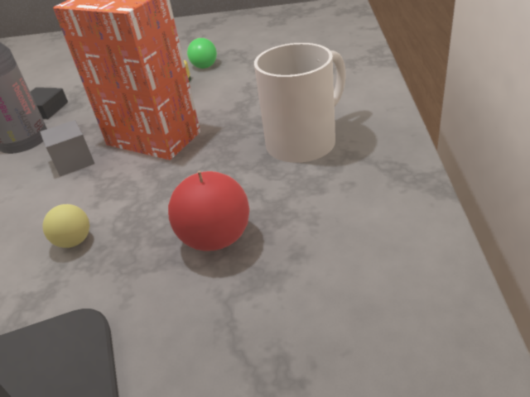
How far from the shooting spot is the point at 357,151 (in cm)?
51.7

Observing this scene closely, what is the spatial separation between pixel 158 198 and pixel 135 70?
128 mm

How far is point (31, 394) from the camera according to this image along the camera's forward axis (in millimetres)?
330

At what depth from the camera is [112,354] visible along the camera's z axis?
35.1 centimetres

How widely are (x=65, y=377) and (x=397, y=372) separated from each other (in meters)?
0.22

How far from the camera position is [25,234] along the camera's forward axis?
0.48 m

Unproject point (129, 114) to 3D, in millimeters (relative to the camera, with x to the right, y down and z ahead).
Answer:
(-146, -91, 531)

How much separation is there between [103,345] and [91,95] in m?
0.30

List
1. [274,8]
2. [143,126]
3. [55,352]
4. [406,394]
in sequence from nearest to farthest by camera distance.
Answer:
1. [406,394]
2. [55,352]
3. [143,126]
4. [274,8]

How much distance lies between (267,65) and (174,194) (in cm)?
18.7

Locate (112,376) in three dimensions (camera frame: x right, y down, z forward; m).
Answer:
(-0.104, 0.121, 0.334)

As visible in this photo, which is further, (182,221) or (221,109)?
(221,109)

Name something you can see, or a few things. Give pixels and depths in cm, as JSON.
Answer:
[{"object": "box", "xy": [132, 73], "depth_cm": 48.9}]

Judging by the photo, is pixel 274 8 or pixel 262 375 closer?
pixel 262 375

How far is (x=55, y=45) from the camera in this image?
0.88 meters

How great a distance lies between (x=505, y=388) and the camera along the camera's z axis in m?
0.30

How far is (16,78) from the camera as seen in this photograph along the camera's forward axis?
56.5 cm

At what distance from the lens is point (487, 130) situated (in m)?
0.80
